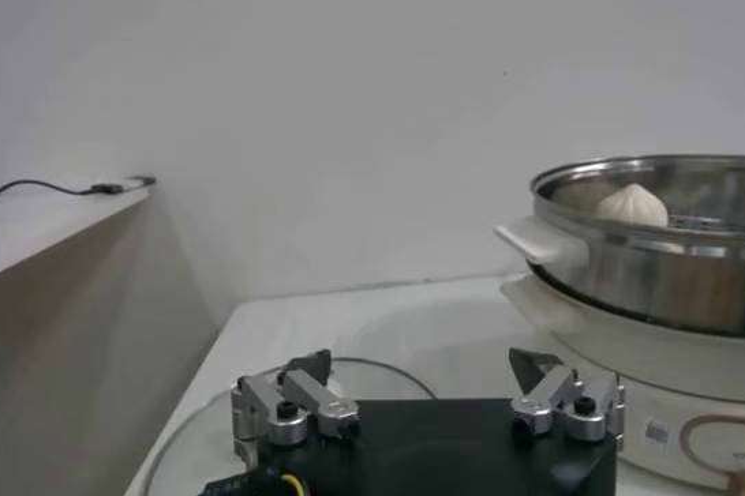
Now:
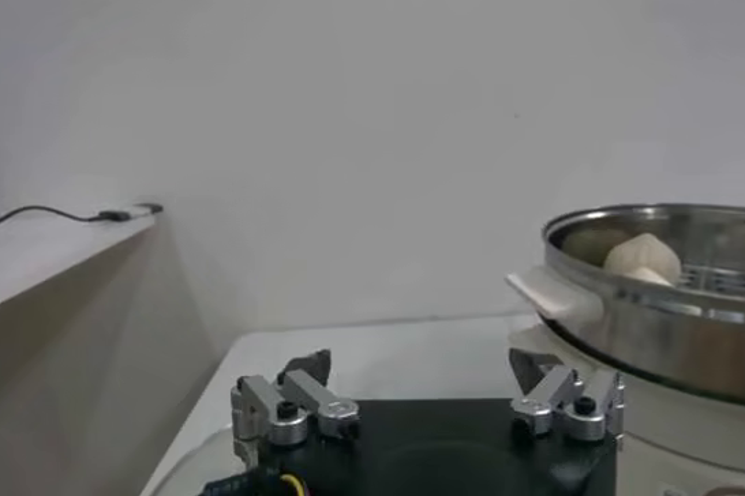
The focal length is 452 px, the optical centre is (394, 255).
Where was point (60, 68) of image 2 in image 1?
[39, 38]
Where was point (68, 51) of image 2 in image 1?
[45, 19]
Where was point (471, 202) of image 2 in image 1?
[462, 163]
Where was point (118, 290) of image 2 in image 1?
[114, 264]
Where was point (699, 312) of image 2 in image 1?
[682, 250]
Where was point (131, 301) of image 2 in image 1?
[128, 275]
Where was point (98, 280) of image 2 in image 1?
[94, 254]
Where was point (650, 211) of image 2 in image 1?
[636, 163]
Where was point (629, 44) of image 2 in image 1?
out of view
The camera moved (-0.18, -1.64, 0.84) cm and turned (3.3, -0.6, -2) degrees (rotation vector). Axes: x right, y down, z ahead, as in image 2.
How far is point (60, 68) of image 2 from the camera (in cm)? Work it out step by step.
Match in image 1: (39, 38)
Lens distortion: small
Without the rotation = (39, 38) rotated by (-3.3, 0.6, 2) degrees = (63, 59)
Shift in y = 59 - 68 = -9 px, too small to triangulate
Estimated depth ≈ 63.5 cm
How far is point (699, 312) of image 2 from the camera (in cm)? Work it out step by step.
Match in image 1: (682, 250)
Lens distortion: small
Without the rotation = (682, 250) rotated by (-3.3, 0.6, 2) degrees = (689, 286)
Shift in y = 286 - 312 = -26 px
Pixels from centre = 286 - 255 = 31 px
Depth = (focal length * move down - pixels from centre * move ahead) / shift = (452 * (-1.64) - 31 * 0.84) / (-26) = (-741.28 - 26.04) / (-26) = -767.32 / (-26) = 29.5 cm
